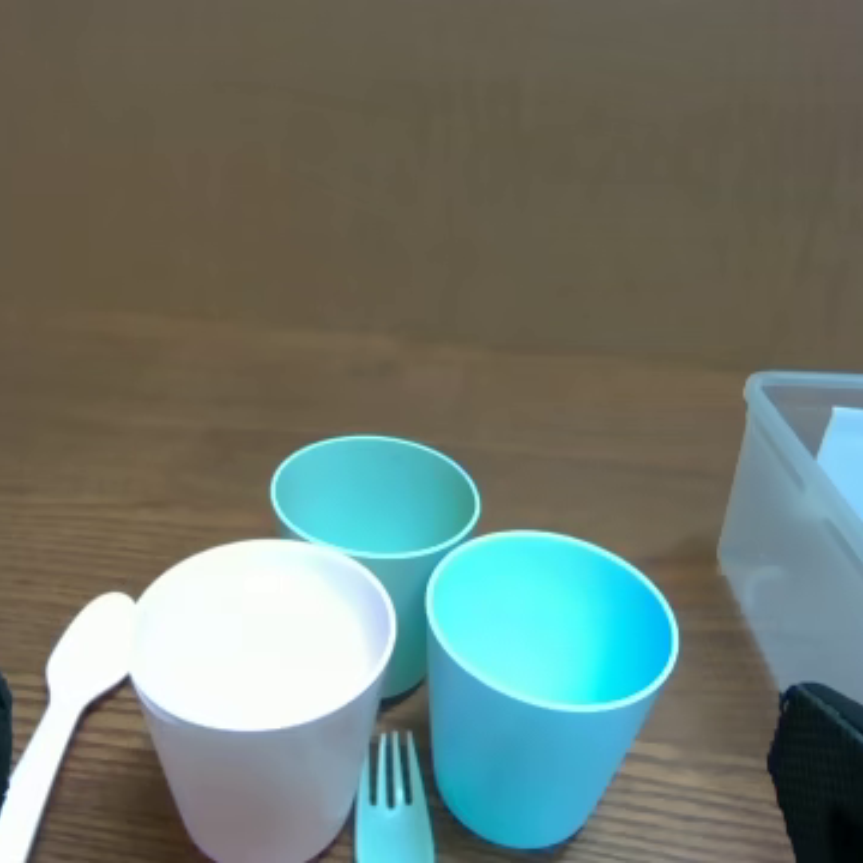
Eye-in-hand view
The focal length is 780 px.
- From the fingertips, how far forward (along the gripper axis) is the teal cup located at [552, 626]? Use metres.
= 0.150
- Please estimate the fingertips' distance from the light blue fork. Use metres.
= 0.187
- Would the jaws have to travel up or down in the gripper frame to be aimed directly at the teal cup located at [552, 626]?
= down
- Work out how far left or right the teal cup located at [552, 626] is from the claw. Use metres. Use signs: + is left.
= -0.056
